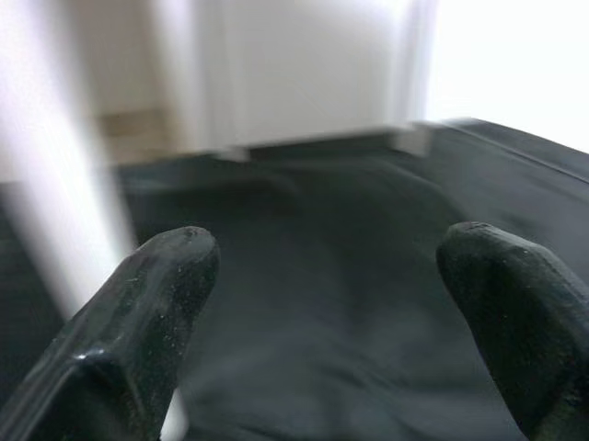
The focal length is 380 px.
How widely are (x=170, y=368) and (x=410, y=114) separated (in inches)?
33.46

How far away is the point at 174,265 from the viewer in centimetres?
7.5

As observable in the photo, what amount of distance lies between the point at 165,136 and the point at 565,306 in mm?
807

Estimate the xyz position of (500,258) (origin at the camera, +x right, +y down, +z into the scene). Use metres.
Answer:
(0.041, 0.008, 0.075)

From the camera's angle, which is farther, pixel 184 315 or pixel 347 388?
pixel 347 388

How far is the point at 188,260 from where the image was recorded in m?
0.080

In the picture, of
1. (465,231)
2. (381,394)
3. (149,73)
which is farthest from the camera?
(149,73)

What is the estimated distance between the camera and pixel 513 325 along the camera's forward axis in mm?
71

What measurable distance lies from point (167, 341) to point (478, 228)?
7.3cm

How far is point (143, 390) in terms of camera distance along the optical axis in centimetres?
6.3

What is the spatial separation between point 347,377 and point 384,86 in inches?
25.45

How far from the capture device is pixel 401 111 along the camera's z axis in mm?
819

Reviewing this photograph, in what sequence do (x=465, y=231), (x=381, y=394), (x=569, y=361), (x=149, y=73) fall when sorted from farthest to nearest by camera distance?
(x=149, y=73), (x=381, y=394), (x=465, y=231), (x=569, y=361)

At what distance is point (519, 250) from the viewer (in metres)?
0.074

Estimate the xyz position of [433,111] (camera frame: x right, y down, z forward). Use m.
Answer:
(0.305, -0.245, 0.840)

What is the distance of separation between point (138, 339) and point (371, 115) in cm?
79.9

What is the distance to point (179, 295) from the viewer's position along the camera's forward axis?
7.5 cm

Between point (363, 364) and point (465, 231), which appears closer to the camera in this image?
point (465, 231)

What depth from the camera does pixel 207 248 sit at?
0.090m

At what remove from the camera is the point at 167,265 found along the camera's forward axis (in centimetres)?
7.4

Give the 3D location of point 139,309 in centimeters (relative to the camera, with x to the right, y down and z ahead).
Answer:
(-2.6, 1.5, 6.3)

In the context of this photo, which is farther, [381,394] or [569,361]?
[381,394]
